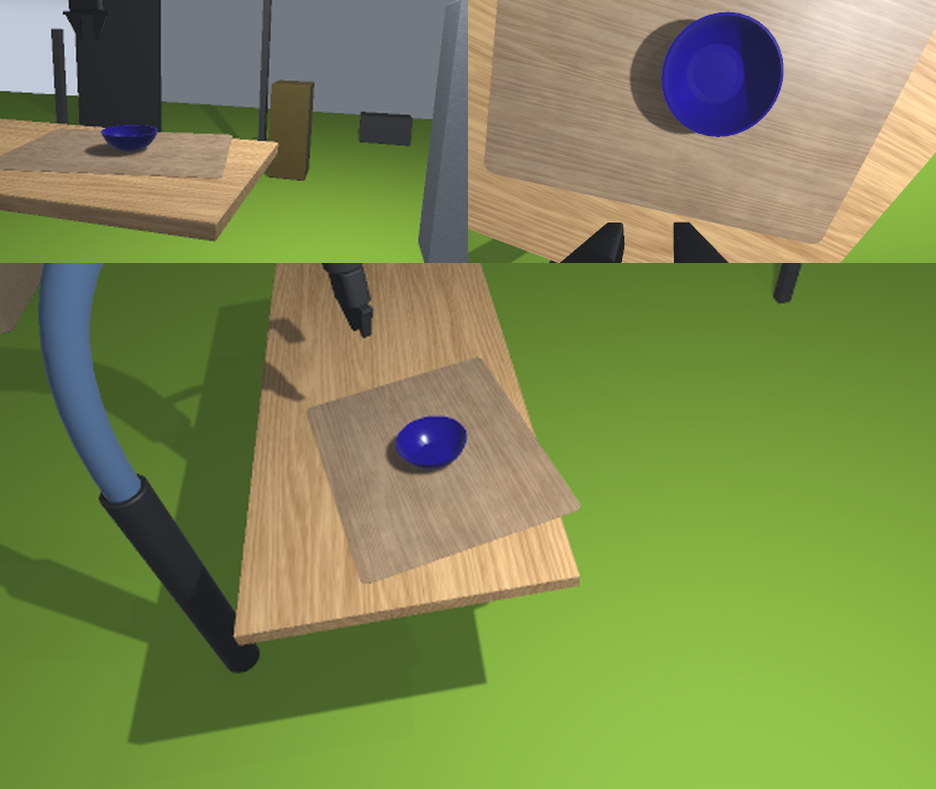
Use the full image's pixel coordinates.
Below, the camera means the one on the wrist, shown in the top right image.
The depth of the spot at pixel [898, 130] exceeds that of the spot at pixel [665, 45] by 3.2 inches.
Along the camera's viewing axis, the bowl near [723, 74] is 14.8 inches out.
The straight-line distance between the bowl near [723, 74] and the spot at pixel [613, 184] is 7.9 inches.
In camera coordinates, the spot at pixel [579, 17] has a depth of 13.1 inches.
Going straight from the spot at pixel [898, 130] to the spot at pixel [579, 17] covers 16.7 inches.
